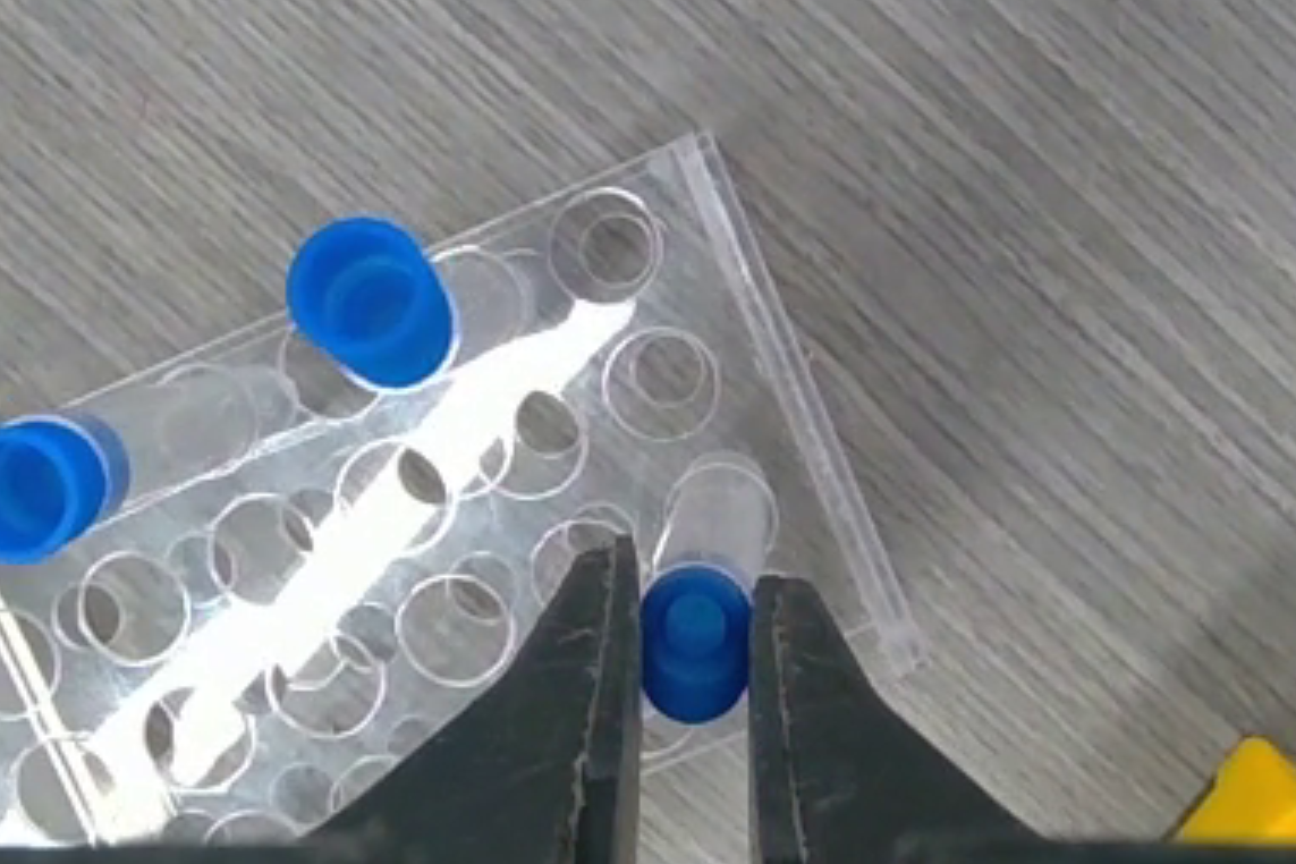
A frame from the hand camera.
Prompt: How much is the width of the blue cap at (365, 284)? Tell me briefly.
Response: 1.7 centimetres, roughly.

